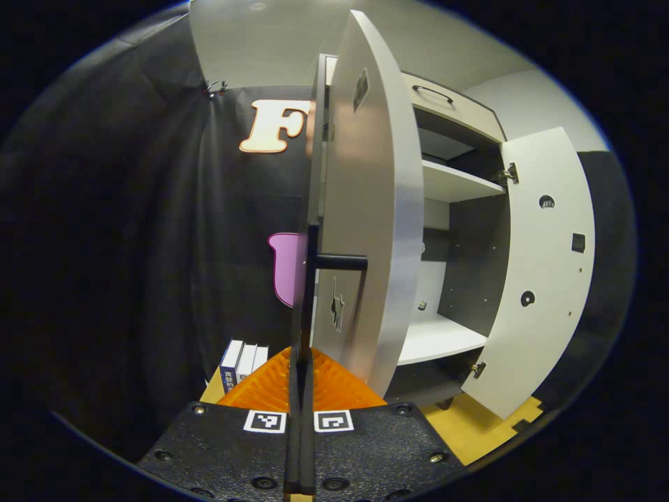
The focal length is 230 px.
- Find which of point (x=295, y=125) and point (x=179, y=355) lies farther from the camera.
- point (x=295, y=125)
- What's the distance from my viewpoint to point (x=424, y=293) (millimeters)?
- 527 millimeters
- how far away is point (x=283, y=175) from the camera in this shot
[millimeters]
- 701 millimeters
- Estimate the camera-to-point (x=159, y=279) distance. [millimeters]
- 526 millimeters
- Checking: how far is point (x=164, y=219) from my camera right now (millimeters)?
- 528 millimeters
